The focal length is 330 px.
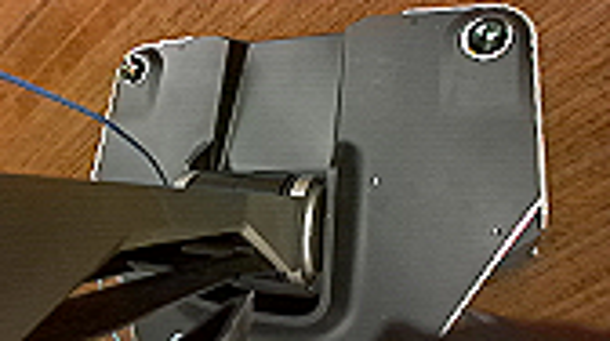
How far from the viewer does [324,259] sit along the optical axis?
36.1 cm

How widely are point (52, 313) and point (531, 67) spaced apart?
490mm

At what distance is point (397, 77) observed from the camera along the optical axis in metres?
0.431

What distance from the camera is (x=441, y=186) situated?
1.276ft

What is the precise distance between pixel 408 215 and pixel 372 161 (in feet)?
0.260

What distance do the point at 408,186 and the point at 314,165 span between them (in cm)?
12.8

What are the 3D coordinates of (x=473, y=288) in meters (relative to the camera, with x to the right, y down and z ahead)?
(0.184, 0.128, 0.355)

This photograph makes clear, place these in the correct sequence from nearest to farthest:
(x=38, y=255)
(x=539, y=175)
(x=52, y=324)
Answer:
(x=38, y=255)
(x=52, y=324)
(x=539, y=175)

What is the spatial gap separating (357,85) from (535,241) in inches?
10.98

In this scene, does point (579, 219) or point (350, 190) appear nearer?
point (350, 190)

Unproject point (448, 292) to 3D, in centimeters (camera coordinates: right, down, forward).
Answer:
(15.9, 13.5, 36.3)

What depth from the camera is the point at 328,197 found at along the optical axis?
1.200ft

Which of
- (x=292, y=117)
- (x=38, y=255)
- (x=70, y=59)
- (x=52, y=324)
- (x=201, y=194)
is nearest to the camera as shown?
(x=38, y=255)

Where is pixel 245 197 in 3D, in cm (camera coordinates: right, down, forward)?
(-4.6, 2.2, 25.8)

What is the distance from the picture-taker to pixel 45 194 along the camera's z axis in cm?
13.1

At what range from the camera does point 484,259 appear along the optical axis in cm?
36.1

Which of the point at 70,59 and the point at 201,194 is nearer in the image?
the point at 201,194

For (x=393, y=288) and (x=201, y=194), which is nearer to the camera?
(x=201, y=194)

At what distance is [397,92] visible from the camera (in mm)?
427

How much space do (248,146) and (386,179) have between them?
8.47 inches

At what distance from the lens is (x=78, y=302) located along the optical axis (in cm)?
16.7

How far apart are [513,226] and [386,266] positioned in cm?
14.5

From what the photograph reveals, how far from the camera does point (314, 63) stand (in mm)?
515
